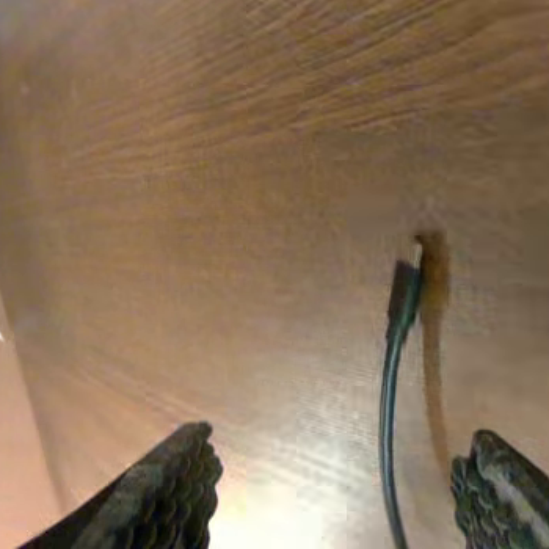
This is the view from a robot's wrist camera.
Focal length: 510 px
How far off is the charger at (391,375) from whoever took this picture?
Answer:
17.0 cm
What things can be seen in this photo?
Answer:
Black cable, wooden surface, two gripper fingers
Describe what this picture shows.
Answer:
A thin dark cable with a small metal-tipped plug lies on a brown wood-grain surface, with two dark, textured gripper fingers reaching in from the bottom of the view.
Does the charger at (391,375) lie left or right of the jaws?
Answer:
right
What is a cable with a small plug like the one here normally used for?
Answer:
Charging or connecting electronic devices
